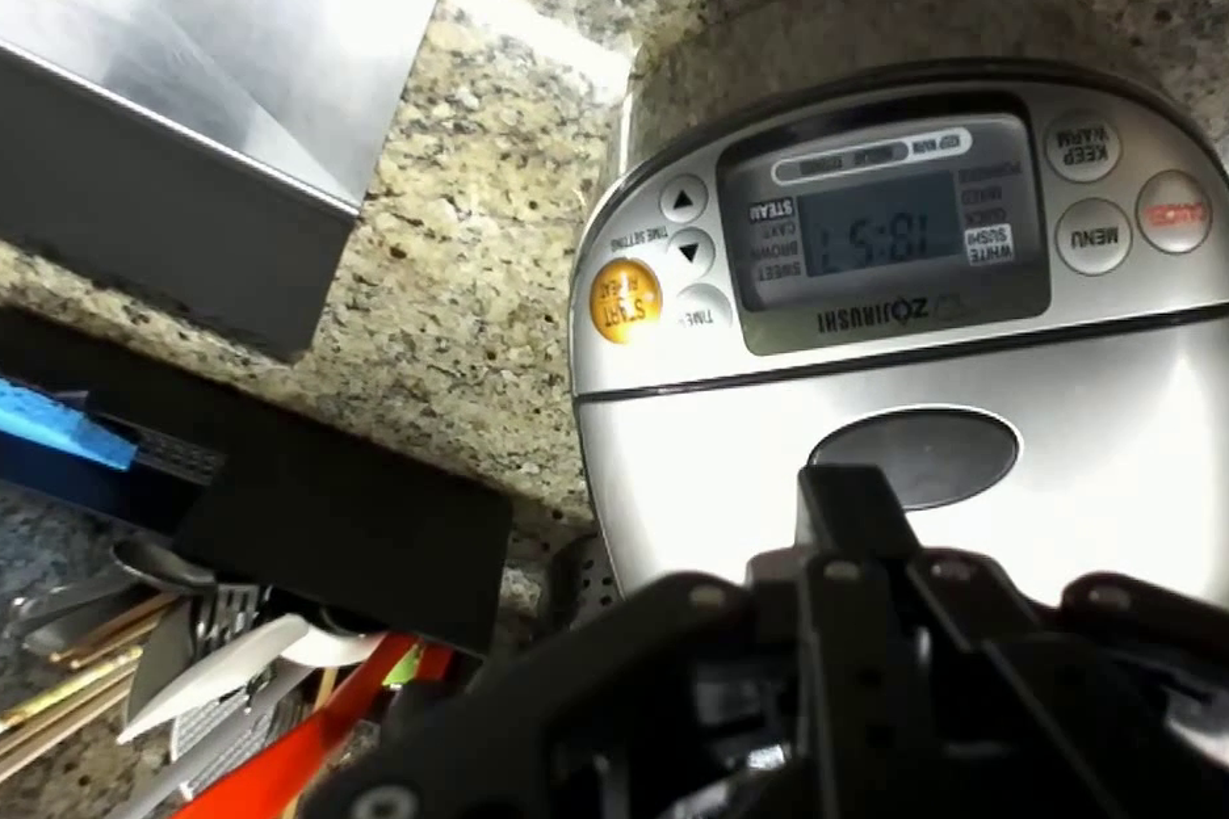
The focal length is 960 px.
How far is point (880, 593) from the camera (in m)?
0.122
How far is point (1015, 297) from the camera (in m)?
0.261
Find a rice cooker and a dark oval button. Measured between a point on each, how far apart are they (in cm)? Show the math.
Rice cooker: at (914, 267), depth ≈ 26.5 cm
Dark oval button: at (944, 450), depth ≈ 27.8 cm
Difference across the image ≈ 5.2 cm
Depth difference = 27.8 - 26.5 = 1.3 cm
Distance = √(difference across the image² + depth difference²) = √(5.2² + 1.3²) = 5.4 cm
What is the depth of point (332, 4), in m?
0.405
